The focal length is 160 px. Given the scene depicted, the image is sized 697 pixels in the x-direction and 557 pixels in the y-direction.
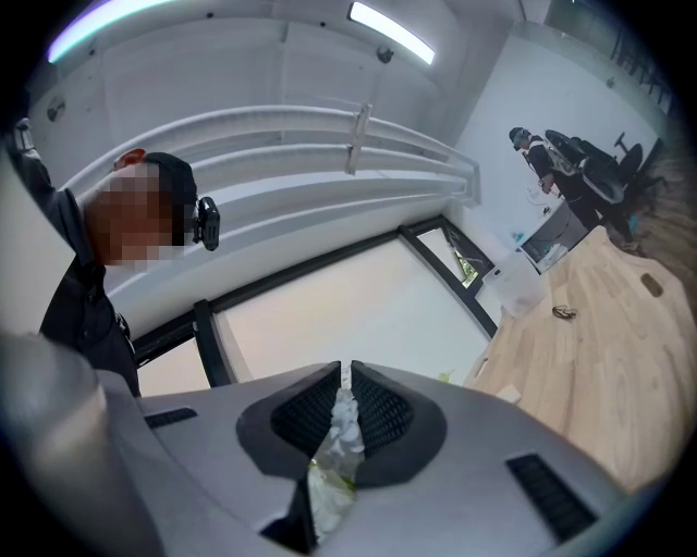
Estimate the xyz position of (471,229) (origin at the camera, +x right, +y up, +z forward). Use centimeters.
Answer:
(137.7, 58.2, 157.0)

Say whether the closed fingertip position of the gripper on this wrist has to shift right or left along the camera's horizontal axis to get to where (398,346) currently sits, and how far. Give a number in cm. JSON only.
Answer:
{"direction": "right", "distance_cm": 30.2}

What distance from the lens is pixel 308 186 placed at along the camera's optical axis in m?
0.872

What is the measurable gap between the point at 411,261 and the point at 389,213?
44.8 centimetres

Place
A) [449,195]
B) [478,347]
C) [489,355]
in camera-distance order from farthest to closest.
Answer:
1. [449,195]
2. [478,347]
3. [489,355]

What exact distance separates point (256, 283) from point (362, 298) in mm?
658

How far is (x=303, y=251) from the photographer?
3.133 feet

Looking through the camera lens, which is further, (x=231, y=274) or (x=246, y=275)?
(x=246, y=275)

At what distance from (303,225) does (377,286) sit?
63.5 centimetres

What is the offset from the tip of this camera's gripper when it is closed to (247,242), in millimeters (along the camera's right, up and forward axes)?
(-471, 233, 584)

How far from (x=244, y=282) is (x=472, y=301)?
5.286 ft

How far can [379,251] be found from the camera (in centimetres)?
132.8

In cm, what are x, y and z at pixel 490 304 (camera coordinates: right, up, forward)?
(133.4, -22.6, 126.5)

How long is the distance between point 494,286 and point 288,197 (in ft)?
3.889

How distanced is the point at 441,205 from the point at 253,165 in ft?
5.904

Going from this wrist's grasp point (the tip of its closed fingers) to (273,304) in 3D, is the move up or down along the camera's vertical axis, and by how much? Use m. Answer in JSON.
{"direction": "down", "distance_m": 0.088}

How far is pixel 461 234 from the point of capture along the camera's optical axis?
1.673m

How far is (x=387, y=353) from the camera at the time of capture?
0.904m

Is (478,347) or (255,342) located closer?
(255,342)

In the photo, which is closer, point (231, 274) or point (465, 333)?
point (231, 274)

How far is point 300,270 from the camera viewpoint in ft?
3.288

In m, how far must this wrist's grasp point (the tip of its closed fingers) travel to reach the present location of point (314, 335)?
0.833

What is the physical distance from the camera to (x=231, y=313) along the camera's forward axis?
82.1 cm

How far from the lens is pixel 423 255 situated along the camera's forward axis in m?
1.335

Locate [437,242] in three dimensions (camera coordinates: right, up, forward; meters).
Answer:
(1.009, 0.440, 1.733)

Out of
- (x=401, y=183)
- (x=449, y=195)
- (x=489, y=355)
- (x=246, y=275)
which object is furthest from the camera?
(x=449, y=195)

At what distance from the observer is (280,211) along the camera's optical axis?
2.848ft
